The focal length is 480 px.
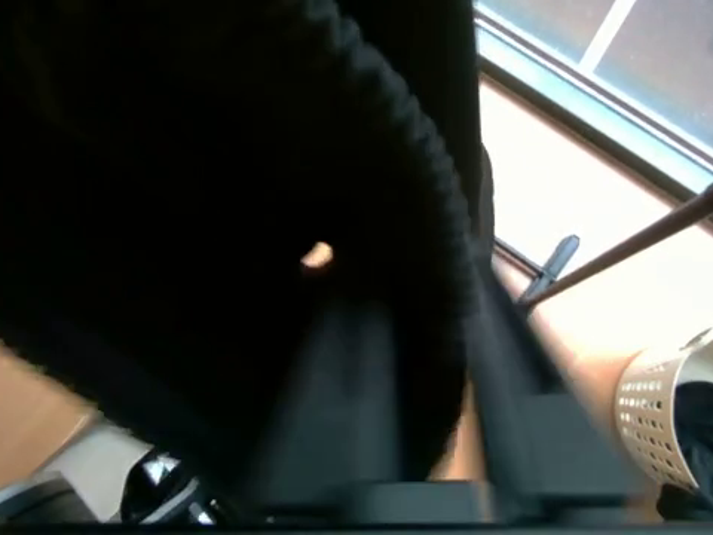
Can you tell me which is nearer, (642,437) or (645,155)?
(642,437)

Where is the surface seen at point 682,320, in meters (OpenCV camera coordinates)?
(0.746, 0.121, 1.050)

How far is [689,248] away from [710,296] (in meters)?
0.118

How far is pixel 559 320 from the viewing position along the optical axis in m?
1.079

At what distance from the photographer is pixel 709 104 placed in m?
0.981

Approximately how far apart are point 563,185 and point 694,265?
1.155 ft

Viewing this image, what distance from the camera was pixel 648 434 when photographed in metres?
0.827

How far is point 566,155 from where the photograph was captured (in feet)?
3.769

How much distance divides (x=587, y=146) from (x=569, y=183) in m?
0.109

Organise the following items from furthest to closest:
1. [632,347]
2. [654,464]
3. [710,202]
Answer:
[632,347]
[654,464]
[710,202]

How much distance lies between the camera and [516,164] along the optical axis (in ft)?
3.797

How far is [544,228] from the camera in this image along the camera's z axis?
1120 mm

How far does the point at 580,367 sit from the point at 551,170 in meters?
0.475

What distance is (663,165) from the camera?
3.521 ft

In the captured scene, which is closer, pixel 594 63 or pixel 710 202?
pixel 710 202

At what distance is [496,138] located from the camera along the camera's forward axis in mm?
1175

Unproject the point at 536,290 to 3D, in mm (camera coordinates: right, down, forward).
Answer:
(410, 52, 1064)

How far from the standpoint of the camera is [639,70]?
3.384 feet

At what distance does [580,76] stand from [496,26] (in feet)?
0.797

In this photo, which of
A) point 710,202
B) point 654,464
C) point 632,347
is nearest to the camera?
point 710,202

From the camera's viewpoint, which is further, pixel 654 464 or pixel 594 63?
pixel 594 63

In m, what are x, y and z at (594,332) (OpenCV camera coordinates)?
(0.546, 0.148, 1.065)

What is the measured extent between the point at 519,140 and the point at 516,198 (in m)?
0.152
